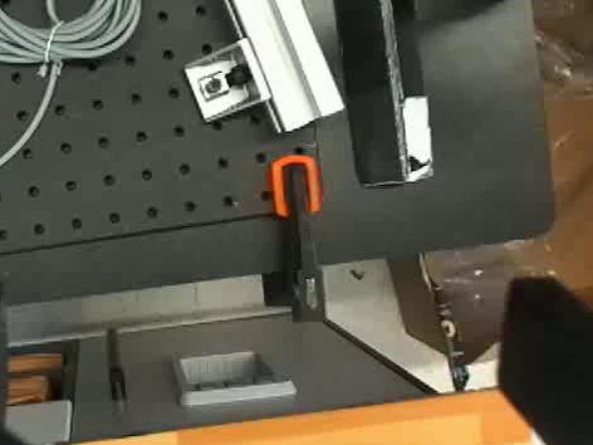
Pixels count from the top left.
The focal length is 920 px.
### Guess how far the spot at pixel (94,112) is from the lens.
Maybe 64.1 cm.

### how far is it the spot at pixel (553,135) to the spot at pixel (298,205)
I get 87.3 cm.

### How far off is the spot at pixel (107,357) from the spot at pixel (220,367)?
I'd say 18.4 cm.

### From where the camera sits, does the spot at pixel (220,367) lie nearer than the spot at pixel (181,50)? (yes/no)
no

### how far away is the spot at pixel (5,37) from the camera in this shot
Approximately 61.8 cm.

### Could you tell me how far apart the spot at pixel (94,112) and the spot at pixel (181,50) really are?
Around 7.5 cm, point to point.

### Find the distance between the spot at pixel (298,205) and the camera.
I'd estimate 66.5 cm.

